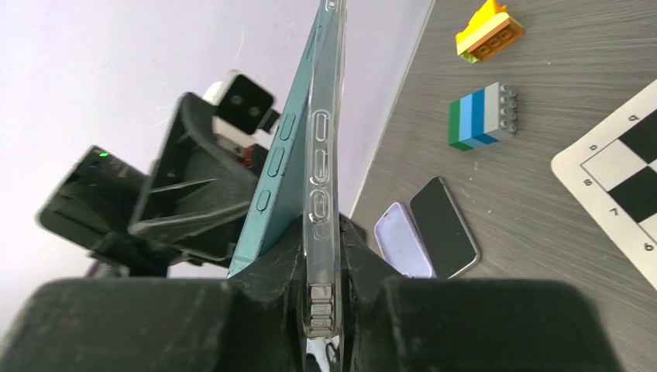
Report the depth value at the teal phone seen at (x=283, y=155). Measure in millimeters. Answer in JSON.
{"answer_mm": 127}
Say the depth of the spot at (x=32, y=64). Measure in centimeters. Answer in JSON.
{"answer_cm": 49.4}
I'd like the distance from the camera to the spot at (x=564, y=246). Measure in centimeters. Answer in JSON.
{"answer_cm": 32.9}
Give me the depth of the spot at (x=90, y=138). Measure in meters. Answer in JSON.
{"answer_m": 0.547}
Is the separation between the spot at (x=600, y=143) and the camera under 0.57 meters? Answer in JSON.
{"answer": true}
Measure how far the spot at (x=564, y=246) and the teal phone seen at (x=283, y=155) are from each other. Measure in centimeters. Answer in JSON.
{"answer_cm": 32.9}
